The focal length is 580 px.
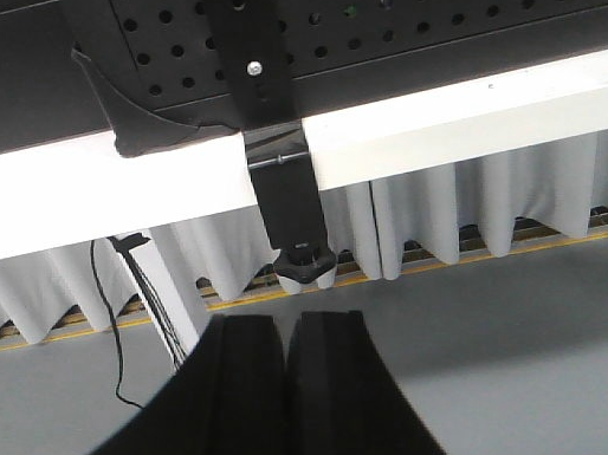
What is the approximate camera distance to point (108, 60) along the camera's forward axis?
0.268 metres

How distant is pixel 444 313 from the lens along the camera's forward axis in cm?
127.4

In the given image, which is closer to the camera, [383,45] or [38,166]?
[383,45]

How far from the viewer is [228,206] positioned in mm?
289

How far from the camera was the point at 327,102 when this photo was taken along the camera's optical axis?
292mm

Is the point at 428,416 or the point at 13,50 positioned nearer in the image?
the point at 13,50

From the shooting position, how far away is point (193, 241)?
129.4 cm

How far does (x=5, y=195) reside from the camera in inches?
11.44

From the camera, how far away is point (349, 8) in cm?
26.3

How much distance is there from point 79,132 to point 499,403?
39.01 inches

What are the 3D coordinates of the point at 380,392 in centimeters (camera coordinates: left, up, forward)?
(-1.1, -2.5, 8.8)

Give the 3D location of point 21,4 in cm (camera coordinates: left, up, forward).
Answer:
(13.2, 10.5, 26.8)

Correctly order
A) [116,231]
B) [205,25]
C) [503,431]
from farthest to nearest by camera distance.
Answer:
[503,431], [116,231], [205,25]

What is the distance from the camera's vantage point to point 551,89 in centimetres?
27.7

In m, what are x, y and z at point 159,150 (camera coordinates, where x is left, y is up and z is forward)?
(0.075, 0.040, 0.298)

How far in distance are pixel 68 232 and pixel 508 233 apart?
1.165m

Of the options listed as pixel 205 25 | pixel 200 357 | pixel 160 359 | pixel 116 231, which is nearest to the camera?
pixel 200 357

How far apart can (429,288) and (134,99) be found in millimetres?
1131

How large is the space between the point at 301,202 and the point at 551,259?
118.2 centimetres

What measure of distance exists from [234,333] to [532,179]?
51.36 inches

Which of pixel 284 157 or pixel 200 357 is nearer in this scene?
pixel 200 357

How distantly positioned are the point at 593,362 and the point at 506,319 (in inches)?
6.82

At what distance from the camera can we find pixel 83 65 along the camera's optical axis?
0.879 ft
